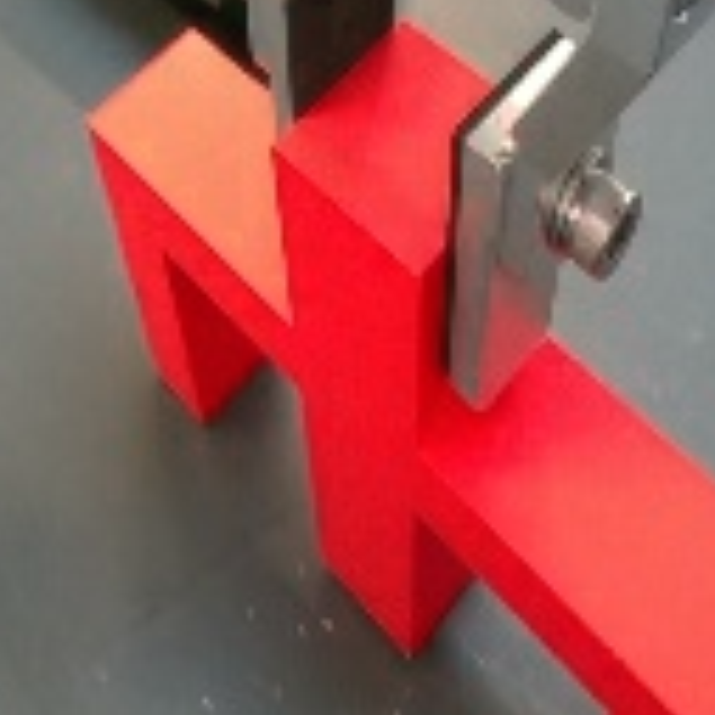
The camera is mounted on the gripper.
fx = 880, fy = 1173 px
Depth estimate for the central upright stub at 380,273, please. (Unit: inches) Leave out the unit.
5.3
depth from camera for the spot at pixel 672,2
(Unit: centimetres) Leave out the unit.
10.0
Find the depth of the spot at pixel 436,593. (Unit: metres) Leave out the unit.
0.198
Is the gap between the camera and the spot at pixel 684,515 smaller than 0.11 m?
No
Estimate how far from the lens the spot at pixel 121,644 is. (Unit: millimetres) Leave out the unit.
209
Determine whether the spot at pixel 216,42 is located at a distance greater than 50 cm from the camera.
No
